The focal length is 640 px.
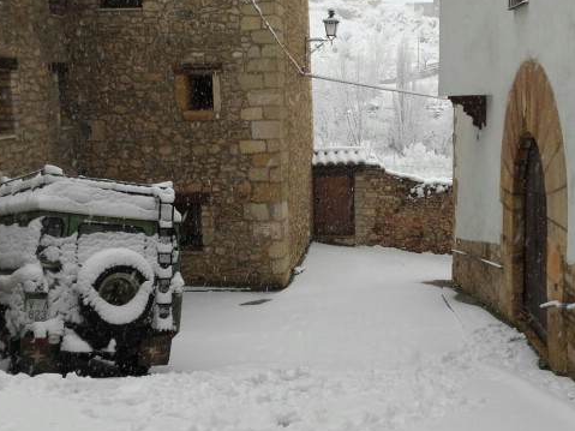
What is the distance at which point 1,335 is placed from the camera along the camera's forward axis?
6.53 metres

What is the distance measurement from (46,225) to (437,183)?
38.5 feet

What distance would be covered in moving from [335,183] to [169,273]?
10.7 meters

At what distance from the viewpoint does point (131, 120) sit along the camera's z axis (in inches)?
443

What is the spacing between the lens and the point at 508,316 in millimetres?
7767

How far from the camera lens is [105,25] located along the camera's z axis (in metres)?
11.1

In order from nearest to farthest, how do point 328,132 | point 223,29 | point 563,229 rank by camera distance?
point 563,229
point 223,29
point 328,132

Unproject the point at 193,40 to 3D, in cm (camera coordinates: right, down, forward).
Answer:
(-155, -291, 1083)

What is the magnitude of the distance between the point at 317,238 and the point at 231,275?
5.97 m

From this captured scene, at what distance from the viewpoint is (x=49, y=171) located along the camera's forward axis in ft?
21.8

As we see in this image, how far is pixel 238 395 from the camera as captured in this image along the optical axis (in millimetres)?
4911

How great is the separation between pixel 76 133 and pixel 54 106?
28.5 inches

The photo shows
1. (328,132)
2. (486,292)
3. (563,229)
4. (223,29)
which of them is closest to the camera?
(563,229)

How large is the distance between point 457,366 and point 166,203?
10.7 ft

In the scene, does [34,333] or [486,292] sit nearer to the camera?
[34,333]

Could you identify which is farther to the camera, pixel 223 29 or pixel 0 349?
pixel 223 29

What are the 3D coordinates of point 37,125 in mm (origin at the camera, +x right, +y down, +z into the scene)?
(-3849, -1390, 10213)

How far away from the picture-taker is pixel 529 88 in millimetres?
6515

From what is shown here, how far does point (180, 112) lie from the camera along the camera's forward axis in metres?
11.1

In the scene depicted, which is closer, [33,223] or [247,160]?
[33,223]

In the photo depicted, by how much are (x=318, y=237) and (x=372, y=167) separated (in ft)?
7.52

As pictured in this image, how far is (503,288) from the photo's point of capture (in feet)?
26.3

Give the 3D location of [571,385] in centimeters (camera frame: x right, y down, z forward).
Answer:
(228, 137, 502)
